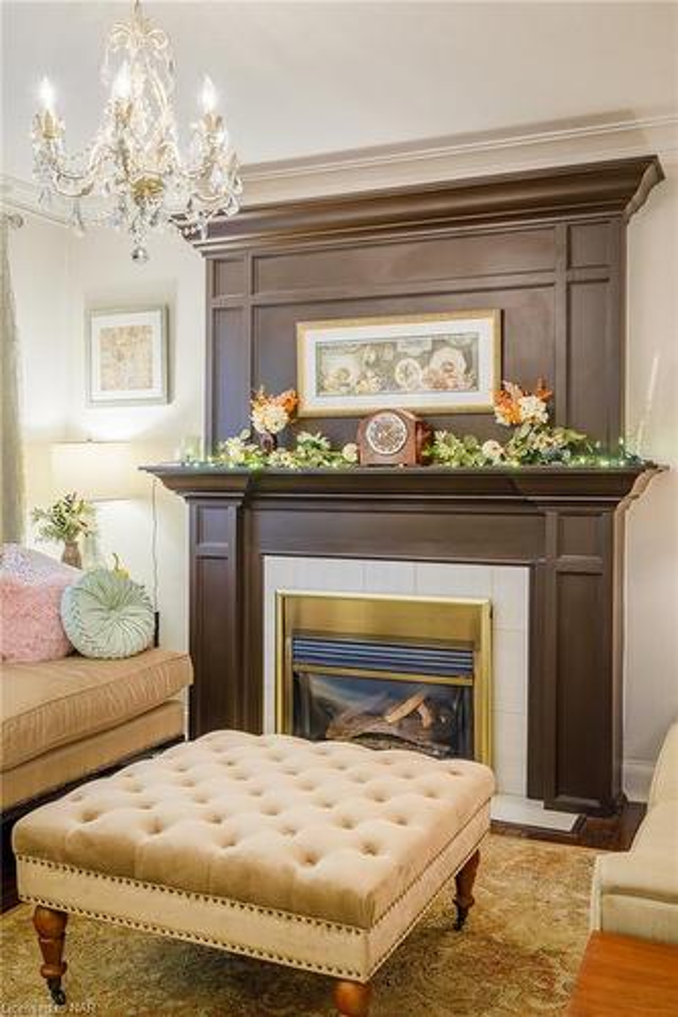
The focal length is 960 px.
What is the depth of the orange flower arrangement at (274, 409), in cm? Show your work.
Opposite edges: (263, 387), (263, 436)
True size ≈ 21.9 cm
Size in pixels = 436 − 387 = 49 px
Distance = focal length × true size / size in pixels = 960 × 21.9 / 49 = 429.1 cm
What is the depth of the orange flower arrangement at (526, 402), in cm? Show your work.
Opposite edges: (494, 404), (550, 404)
True size ≈ 22.5 cm
Size in pixels = 550 − 494 = 56 px
Distance = focal length × true size / size in pixels = 960 × 22.5 / 56 = 385.7 cm
